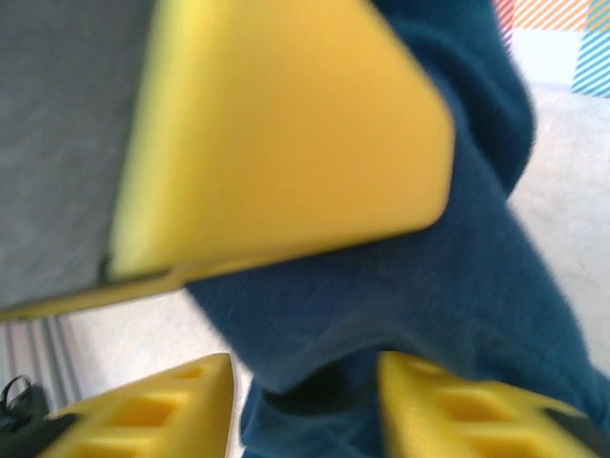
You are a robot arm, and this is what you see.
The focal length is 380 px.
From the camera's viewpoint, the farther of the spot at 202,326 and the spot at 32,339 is the spot at 32,339.
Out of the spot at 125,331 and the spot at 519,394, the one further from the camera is the spot at 125,331.
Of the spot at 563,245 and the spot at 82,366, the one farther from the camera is the spot at 82,366.
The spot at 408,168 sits 4 centimeters from the camera.
